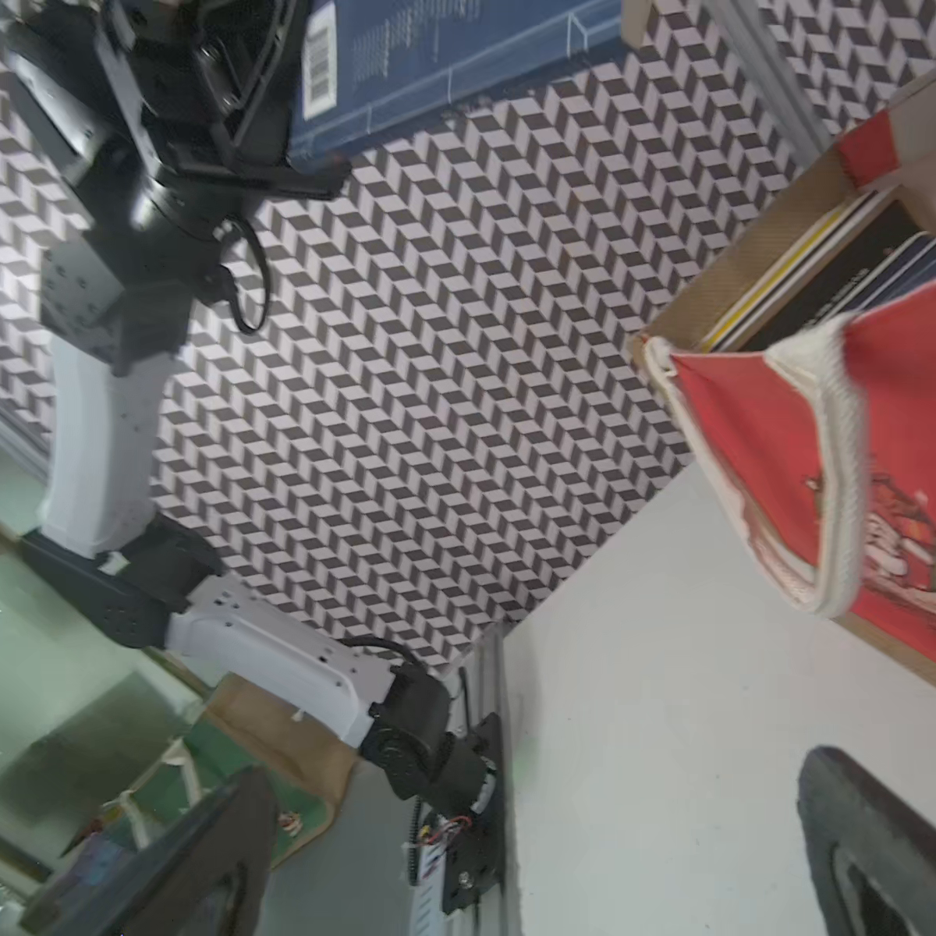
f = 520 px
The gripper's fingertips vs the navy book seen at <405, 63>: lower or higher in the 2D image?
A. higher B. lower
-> B.
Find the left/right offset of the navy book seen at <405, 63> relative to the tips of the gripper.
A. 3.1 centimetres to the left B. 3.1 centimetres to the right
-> A.
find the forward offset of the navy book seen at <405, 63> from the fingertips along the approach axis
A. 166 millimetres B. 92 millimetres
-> A.
